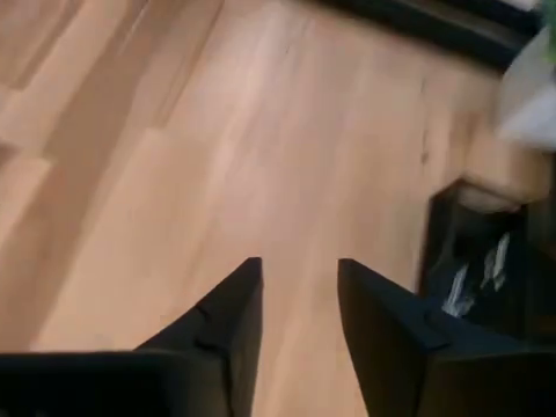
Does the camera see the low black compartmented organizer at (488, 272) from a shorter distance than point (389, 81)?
Yep.
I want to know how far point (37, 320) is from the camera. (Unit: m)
0.206 metres.
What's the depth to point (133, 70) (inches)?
10.6 inches.
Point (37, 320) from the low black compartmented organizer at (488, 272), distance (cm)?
26.8 centimetres.
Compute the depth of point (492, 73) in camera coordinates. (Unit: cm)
33.2 centimetres.
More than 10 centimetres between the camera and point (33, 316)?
Yep.
